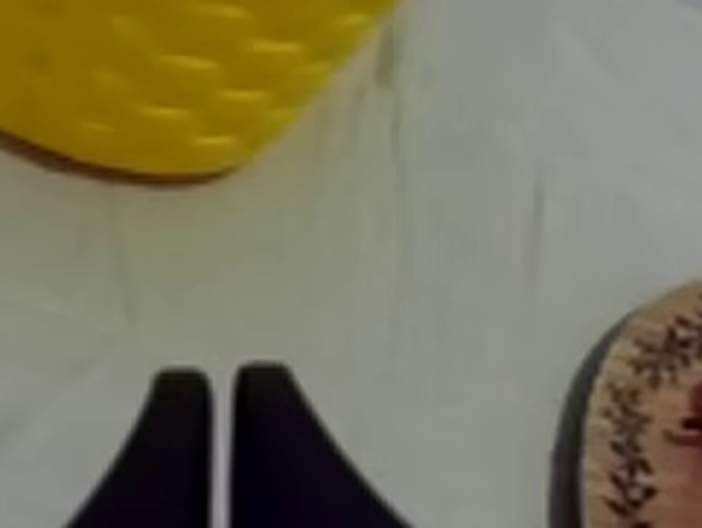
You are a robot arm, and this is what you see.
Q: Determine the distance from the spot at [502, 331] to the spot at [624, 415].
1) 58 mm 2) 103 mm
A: 1
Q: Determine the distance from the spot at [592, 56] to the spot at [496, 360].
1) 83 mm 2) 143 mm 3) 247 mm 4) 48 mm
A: 3
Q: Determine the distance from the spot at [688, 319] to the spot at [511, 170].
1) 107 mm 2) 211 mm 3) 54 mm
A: 1
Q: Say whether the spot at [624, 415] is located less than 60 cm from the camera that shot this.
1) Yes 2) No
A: 1
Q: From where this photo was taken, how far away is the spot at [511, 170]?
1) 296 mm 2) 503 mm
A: 2
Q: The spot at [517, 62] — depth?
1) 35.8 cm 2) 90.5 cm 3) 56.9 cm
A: 3
